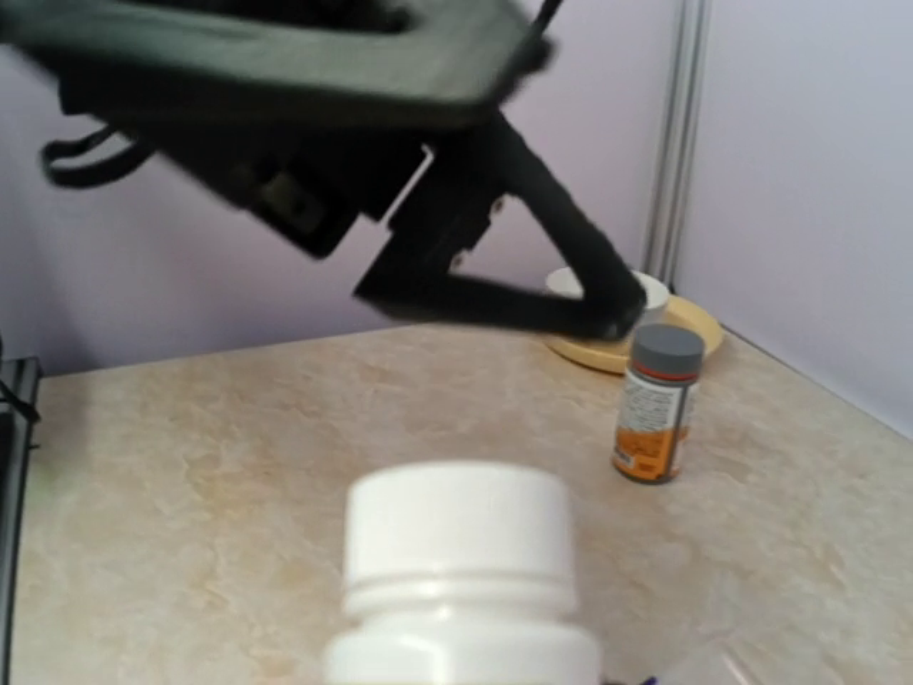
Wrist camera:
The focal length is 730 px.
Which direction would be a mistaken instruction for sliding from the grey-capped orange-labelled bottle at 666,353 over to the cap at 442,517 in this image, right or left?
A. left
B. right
B
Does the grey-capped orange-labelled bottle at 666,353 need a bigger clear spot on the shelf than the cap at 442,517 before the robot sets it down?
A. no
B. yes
B
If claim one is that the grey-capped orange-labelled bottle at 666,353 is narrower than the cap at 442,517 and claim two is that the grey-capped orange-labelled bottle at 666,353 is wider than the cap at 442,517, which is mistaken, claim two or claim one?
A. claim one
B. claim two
A
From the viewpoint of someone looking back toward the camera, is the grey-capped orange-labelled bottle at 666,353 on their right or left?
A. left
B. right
A
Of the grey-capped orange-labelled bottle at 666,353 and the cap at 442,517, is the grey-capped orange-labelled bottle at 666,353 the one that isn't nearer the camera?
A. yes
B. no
A
